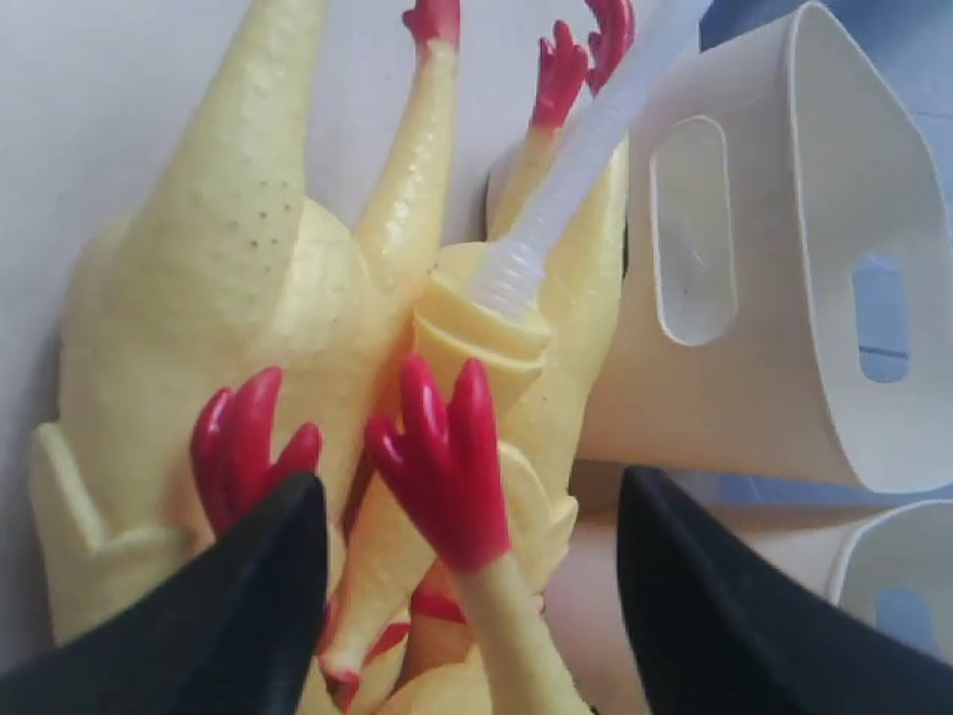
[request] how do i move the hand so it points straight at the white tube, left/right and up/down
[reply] Right: 0.9 cm, up: 1.6 cm.
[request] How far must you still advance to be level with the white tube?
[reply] 7.9 cm.
